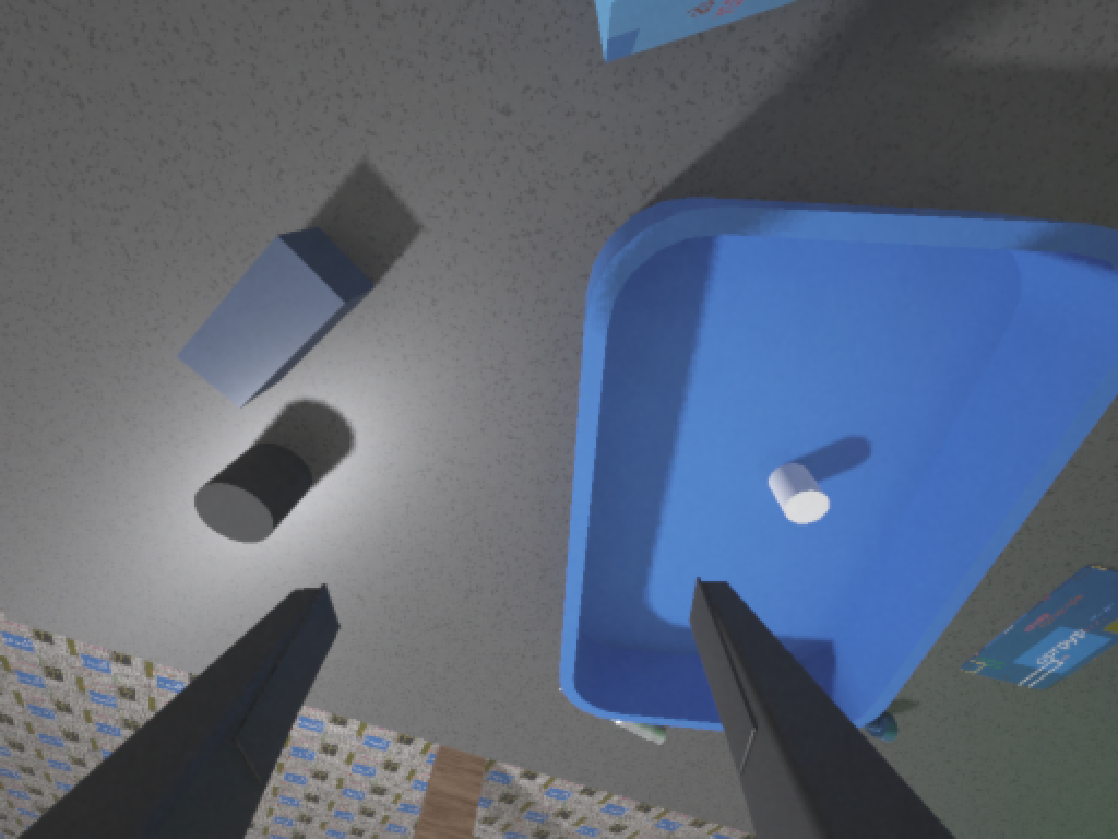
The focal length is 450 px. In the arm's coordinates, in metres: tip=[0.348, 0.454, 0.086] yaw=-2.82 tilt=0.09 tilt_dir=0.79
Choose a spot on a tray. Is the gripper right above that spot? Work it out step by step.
Tray: at (830, 390)
Going straight down, the gripper lands at: (550, 406)
Gap right in the image ≈ 0.107 m
Gap up in the image ≈ 0.012 m
Image right, in the arm's axes = (cos(yaw), sin(yaw)) = (cos(-2.82), sin(-2.82)) = (-0.949, -0.316)
Image up, in the arm's axes = (-sin(yaw), cos(yaw)) = (0.316, -0.949)
Move = gap right × image right + gap up × image up = 0.107 × (-0.949, -0.316) + 0.012 × (0.316, -0.949) = (-0.098, -0.045) m
Goal = tip + move = (0.348, 0.454) + (-0.098, -0.045) = (0.250, 0.409) m
Distance to move = √((-0.098)² + (-0.045)²) = 0.108 m
Lined up (within 0.02 m)? 0.108 ≥ 0.02, so no
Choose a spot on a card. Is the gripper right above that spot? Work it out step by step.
Card: at (1055, 632)
Going straight down, the gripper lands at: (550, 406)
Gap right in the image ≈ 0.255 m
Gap up in the image ≈ -0.122 m
Image right, in the arm's axes = (cos(yaw), sin(yaw)) = (cos(-2.82), sin(-2.82)) = (-0.949, -0.316)
Image up, in the arm's axes = (-sin(yaw), cos(yaw)) = (0.316, -0.949)
Move = gap right × image right + gap up × image up = 0.255 × (-0.949, -0.316) + (-0.122) × (0.316, -0.949) = (-0.281, 0.035) m
Goal = tip + move = (0.348, 0.454) + (-0.281, 0.035) = (0.067, 0.489) m
Distance to move = √((-0.281)² + 0.035²) = 0.283 m
Lined up (within 0.02 m)? 0.283 ≥ 0.02, so no
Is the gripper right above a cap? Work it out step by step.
Cap: at (798, 492)
Going straight down, the gripper lands at: (550, 406)
Gap right in the image ≈ 0.096 m
Gap up in the image ≈ -0.024 m
Image right, in the arm's axes = (cos(yaw), sin(yaw)) = (cos(-2.82), sin(-2.82)) = (-0.949, -0.316)
Image up, in the arm's axes = (-sin(yaw), cos(yaw)) = (0.316, -0.949)
Move = gap right × image right + gap up × image up = 0.096 × (-0.949, -0.316) + (-0.024) × (0.316, -0.949) = (-0.099, -0.008) m
Goal = tip + move = (0.348, 0.454) + (-0.099, -0.008) = (0.249, 0.446) m
Distance to move = √((-0.099)² + (-0.008)²) = 0.099 m
Lined up (within 0.02 m)? 0.099 ≥ 0.02, so no
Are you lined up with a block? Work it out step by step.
Block: at (276, 315)
Going straight down, the gripper lands at: (550, 406)
Gap right in the image ≈ -0.088 m
Gap up in the image ≈ 0.044 m
Image right, in the arm's axes = (cos(yaw), sin(yaw)) = (cos(-2.82), sin(-2.82)) = (-0.949, -0.316)
Image up, in the arm's axes = (-sin(yaw), cos(yaw)) = (0.316, -0.949)
Move = gap right × image right + gap up × image up = -0.088 × (-0.949, -0.316) + 0.044 × (0.316, -0.949) = (0.097, -0.014) m
Goal = tip + move = (0.348, 0.454) + (0.097, -0.014) = (0.445, 0.440) m
Distance to move = √(0.097² + (-0.014)²) = 0.098 m
Lined up (within 0.02 m)? 0.098 ≥ 0.02, so no
